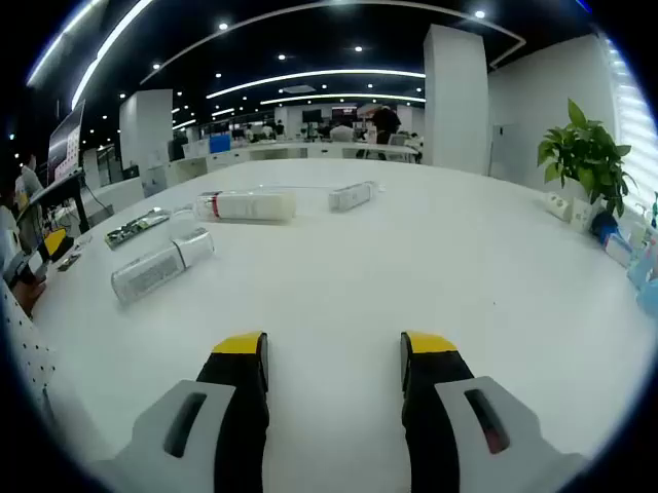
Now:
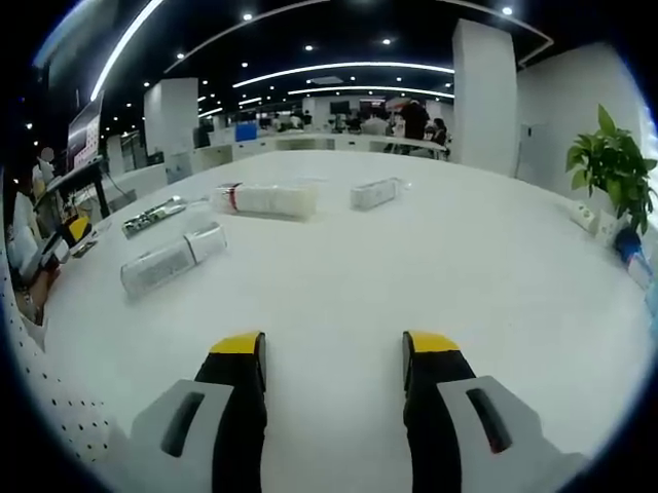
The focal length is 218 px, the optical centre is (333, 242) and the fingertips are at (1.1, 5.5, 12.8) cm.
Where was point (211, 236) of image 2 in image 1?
[199, 241]
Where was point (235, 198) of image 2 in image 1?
[217, 206]
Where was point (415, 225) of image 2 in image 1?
[391, 226]
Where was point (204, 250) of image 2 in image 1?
[192, 255]
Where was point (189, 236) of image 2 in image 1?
[178, 242]
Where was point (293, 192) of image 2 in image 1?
[274, 197]
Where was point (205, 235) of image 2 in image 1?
[193, 241]
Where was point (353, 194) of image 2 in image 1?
[331, 197]
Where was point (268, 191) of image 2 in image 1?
[249, 198]
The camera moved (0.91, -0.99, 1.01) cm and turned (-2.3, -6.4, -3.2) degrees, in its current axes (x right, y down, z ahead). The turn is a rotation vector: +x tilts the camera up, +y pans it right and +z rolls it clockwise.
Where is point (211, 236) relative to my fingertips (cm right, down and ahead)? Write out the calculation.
Match in image 1: (199, 241)
Lens distortion: too large to triangulate
Depth: about 21.0 cm
Right of the camera: about -13.2 cm
Down from the camera: about -0.6 cm
Offset = (right, down, depth) - fingertips = (-13.2, -0.6, 21.0) - (1.1, 5.5, 12.8) = (-14.3, -6.1, 8.2) cm
Between the fingers? no
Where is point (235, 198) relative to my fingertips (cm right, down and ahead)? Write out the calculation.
Match in image 1: (217, 206)
Lens distortion: too large to triangulate
Depth: about 30.1 cm
Right of the camera: about -14.7 cm
Down from the camera: about -6.5 cm
Offset = (right, down, depth) - fingertips = (-14.7, -6.5, 30.1) - (1.1, 5.5, 12.8) = (-15.8, -12.0, 17.3) cm
Between the fingers? no
